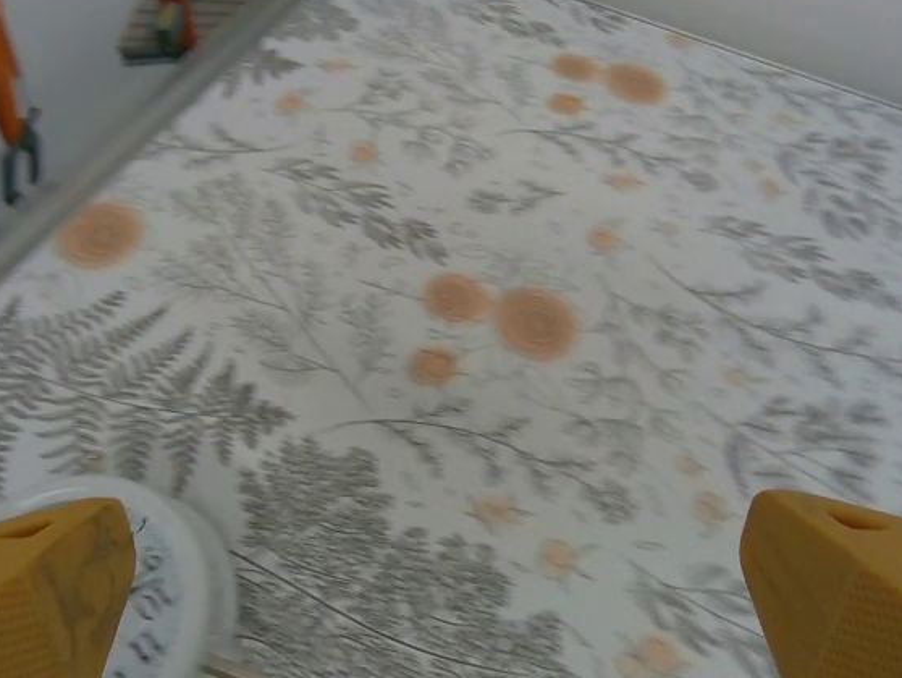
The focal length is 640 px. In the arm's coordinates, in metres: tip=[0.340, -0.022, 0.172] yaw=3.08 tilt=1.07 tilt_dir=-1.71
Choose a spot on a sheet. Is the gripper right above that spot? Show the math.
Sheet: pixel (503, 277)
Spot straight below the gripper: (380, 653)
Offset right in the image ≈ 0.056 m
Offset up in the image ≈ 0.165 m
Image right, in the arm's axes = (cos(yaw), sin(yaw)) = (cos(3.08), sin(3.08)) = (-0.998, 0.062)
Image up, in the arm's axes = (-sin(yaw), cos(yaw)) = (-0.062, -0.998)
Move = offset right × image right + offset up × image up = 0.056 × (-0.998, 0.062) + 0.165 × (-0.062, -0.998) = (-0.066, -0.161) m
Target = tip + move = (0.340, -0.022) + (-0.066, -0.161) = (0.274, -0.183) m
Length of the move = √((-0.066)² + (-0.161)²) = 0.174 m
Lined up (within 0.02 m)? 0.174 ≥ 0.02, so no
